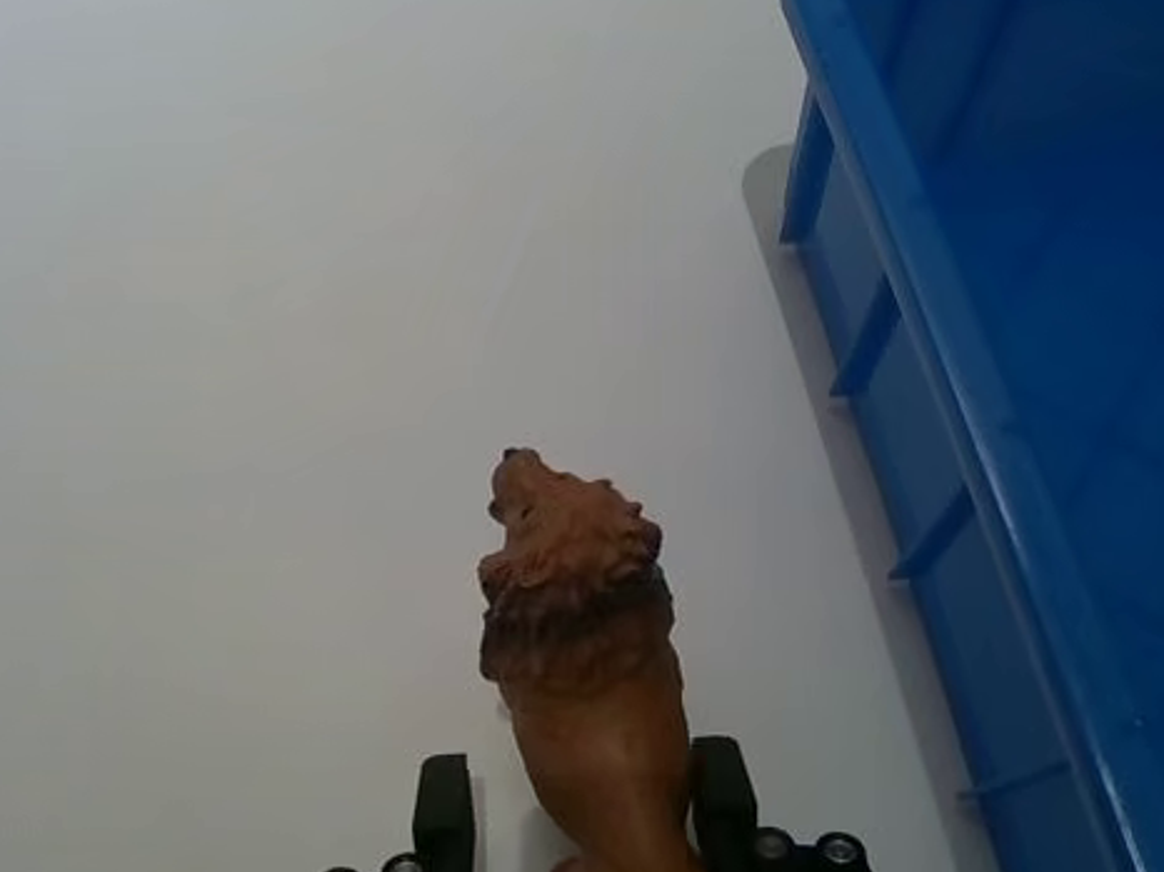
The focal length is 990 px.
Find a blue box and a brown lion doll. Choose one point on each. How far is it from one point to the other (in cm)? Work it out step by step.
Blue box: pixel (1065, 193), depth: about 24.4 cm
Brown lion doll: pixel (578, 650), depth: about 15.4 cm
Gap across the image: about 15.7 cm
Depth gap = 24.4 - 15.4 = 9.0 cm
Distance = sqrt(gap across the image^2 + depth gap^2) = sqrt(15.7^2 + 9.0^2) = 18.1 cm
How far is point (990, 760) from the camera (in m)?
0.179
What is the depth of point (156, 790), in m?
0.191
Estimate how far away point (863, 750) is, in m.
0.194
